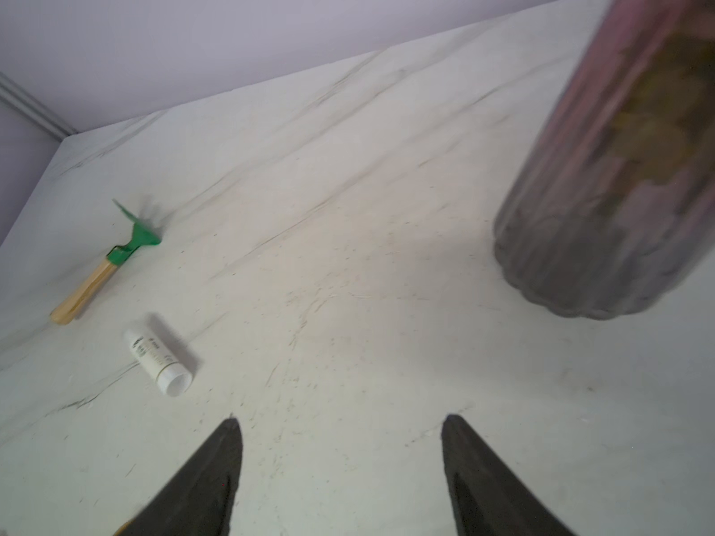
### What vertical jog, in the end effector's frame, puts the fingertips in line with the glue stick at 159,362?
12.1 centimetres down

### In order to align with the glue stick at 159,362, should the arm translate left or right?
left

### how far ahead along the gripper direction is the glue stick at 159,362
15.3 centimetres

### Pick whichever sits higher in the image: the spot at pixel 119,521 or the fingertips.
the fingertips

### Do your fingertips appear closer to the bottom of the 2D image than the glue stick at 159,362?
yes

